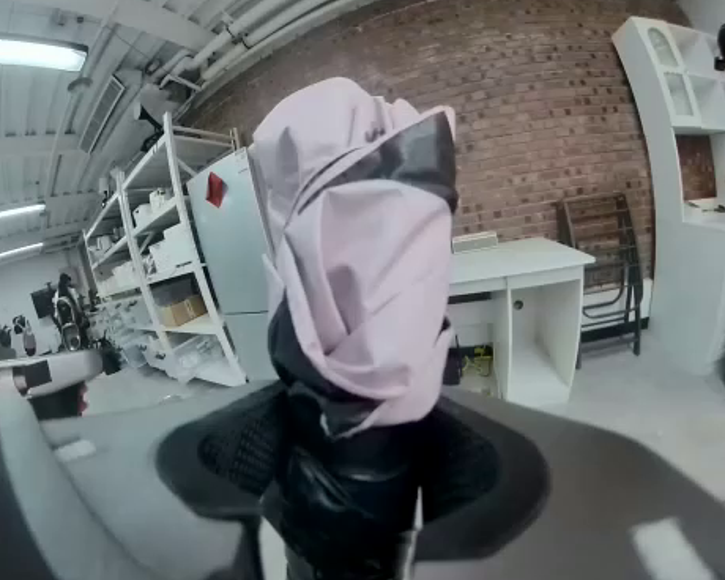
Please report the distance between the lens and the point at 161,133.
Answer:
~108.0 centimetres
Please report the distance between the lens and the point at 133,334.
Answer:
~180.6 centimetres
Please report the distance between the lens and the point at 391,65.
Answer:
~108.9 centimetres
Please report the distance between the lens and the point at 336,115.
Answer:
~7.4 centimetres
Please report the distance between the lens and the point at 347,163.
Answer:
~6.8 centimetres
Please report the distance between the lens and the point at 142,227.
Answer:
~133.5 centimetres
